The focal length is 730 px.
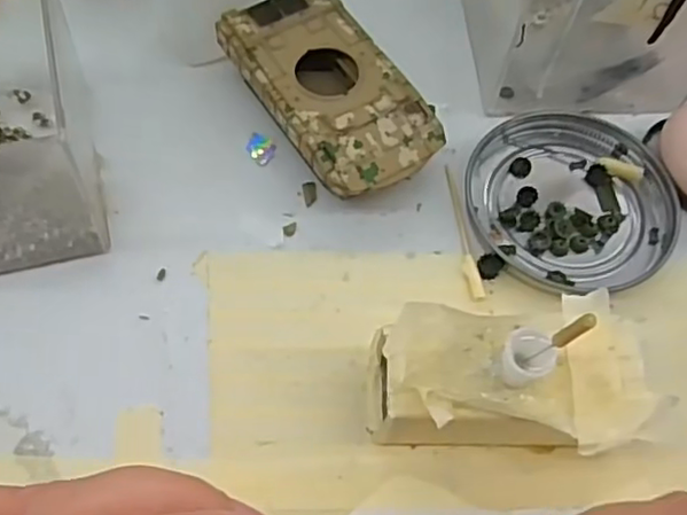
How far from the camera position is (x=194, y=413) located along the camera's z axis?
24.2 cm

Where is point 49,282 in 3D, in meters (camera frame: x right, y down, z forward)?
(-0.106, 0.009, 0.260)

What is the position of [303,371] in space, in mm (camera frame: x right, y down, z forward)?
(-14, 39, 251)

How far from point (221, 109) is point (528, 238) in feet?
0.442

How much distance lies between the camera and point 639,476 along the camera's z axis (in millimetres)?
241

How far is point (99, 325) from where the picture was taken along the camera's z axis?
25.4cm

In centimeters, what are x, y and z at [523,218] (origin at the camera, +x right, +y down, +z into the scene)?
(6.9, -1.5, 28.1)

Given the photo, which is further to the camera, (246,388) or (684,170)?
(684,170)

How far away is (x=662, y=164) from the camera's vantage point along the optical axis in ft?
0.943

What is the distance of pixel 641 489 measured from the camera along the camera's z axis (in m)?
0.240

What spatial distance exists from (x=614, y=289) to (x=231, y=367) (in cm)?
14.3

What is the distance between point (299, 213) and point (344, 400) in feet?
0.245

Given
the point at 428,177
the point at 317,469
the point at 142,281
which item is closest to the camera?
the point at 317,469

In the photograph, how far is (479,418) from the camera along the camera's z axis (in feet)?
0.701

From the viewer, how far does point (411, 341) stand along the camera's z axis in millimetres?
216

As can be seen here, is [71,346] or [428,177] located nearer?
[71,346]

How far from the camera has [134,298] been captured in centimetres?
25.8

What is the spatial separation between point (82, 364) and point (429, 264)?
129 millimetres

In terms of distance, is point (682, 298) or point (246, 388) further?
point (682, 298)

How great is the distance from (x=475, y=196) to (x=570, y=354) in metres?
0.084

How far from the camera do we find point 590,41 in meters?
0.293

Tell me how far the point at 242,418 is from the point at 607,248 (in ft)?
0.492

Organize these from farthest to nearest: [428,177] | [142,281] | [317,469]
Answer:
[428,177]
[142,281]
[317,469]
